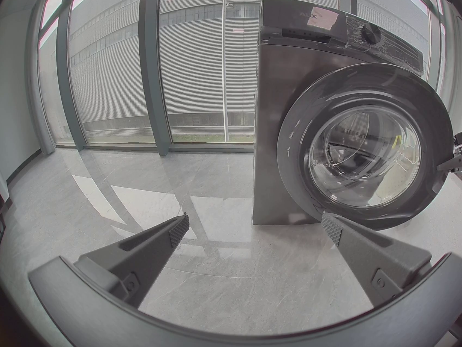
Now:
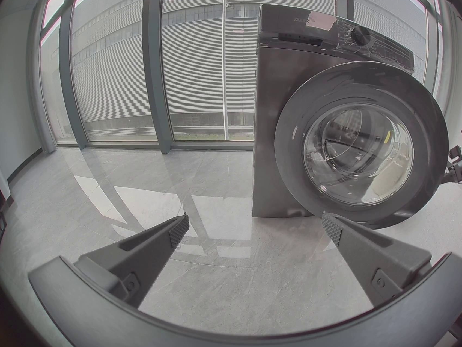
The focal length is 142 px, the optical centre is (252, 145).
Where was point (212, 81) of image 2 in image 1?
[213, 81]
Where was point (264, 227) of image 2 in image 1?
[265, 234]
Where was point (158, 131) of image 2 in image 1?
[156, 133]
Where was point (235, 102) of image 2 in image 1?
[236, 102]
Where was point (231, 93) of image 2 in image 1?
[231, 93]
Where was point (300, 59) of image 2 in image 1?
[305, 58]
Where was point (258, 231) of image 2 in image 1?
[259, 240]
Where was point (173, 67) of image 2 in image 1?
[173, 67]
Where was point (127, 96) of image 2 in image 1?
[125, 97]
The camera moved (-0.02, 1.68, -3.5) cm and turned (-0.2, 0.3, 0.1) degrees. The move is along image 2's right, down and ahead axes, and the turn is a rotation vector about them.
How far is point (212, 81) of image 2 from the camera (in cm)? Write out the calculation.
Match in image 1: (213, 81)
Lens distortion: small
With the camera's turn undone = (213, 81) rotated by (0.2, -0.3, -0.1) degrees = (212, 80)
Shift in y = 80 - 81 = -1 px, too small to triangulate
Depth ≈ 105.2 cm
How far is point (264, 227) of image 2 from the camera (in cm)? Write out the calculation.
Match in image 1: (265, 234)
Lens distortion: too large to triangulate
Depth ≈ 62.9 cm
